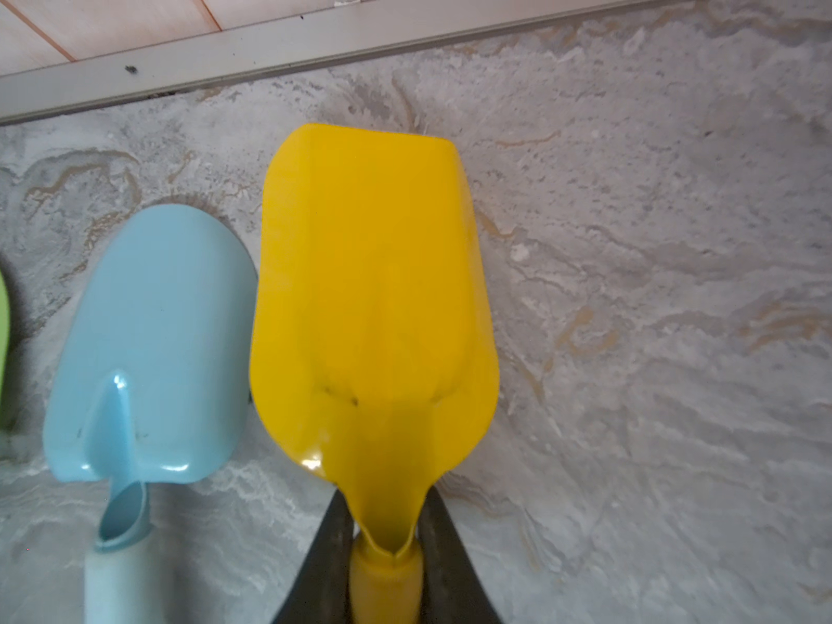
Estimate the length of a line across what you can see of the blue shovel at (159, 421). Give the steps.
Actual size ≈ 6.3 cm
Opposite edges: (52, 389), (237, 445)
Apparent size = √((237 − 52)² + (445 − 389)²) = 193 px
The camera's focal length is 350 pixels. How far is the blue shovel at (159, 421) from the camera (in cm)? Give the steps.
Distance from the camera = focal length × actual size ÷ apparent size = 350 × 6.3 ÷ 193 = 11.4 cm
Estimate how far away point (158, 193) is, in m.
0.131
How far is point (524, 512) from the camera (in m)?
0.105
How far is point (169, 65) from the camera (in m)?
0.148
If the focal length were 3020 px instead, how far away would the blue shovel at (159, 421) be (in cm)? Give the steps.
Distance from the camera = focal length × actual size ÷ apparent size = 3020 × 6.3 ÷ 193 = 98.6 cm
